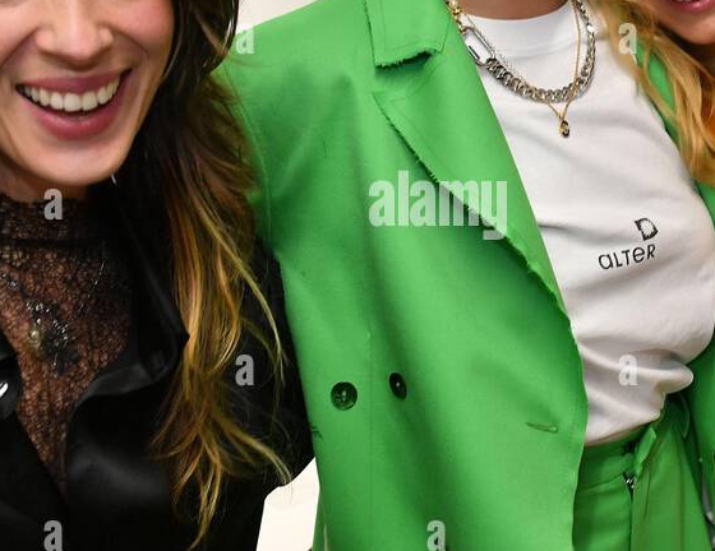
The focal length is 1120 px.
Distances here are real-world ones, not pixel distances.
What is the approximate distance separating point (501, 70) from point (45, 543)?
2.34 feet

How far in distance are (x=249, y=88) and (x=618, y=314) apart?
0.49 meters

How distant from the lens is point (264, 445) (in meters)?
1.18

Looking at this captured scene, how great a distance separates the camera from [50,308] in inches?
41.0

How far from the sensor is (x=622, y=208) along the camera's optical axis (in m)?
1.25

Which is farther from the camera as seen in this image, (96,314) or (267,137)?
(267,137)

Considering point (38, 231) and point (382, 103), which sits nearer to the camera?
point (38, 231)

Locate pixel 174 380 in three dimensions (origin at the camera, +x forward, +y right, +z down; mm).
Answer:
(1064, -170, 98)

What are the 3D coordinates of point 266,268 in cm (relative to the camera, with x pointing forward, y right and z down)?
(127, -10, -1)

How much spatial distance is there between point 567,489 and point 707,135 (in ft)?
1.47

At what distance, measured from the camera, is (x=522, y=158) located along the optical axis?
49.9 inches

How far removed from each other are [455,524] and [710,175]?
502 mm

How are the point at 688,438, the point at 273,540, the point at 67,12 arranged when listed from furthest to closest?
the point at 273,540, the point at 688,438, the point at 67,12

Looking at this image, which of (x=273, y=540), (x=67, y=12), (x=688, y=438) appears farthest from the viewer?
(x=273, y=540)

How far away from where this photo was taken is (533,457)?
1.20m

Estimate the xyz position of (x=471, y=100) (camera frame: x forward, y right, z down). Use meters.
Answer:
(1.23, 0.13, -0.19)

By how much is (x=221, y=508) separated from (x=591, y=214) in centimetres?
51

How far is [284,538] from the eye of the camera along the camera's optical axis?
2356 mm

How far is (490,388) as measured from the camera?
47.1 inches

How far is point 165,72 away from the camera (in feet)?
3.56

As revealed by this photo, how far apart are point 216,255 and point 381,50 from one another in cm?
32

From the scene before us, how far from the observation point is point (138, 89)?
39.6 inches
